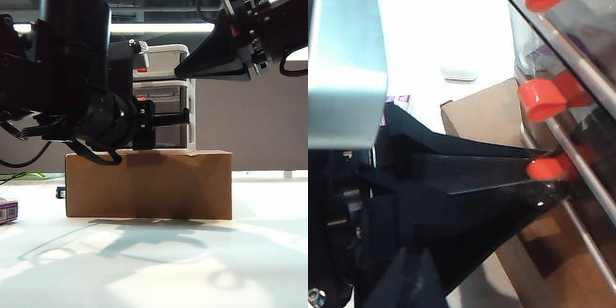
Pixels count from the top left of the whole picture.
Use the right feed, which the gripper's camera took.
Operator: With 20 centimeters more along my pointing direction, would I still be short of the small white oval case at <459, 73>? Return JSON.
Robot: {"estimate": true}
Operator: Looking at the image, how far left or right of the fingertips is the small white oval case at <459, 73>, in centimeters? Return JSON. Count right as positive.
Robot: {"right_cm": 0.7}
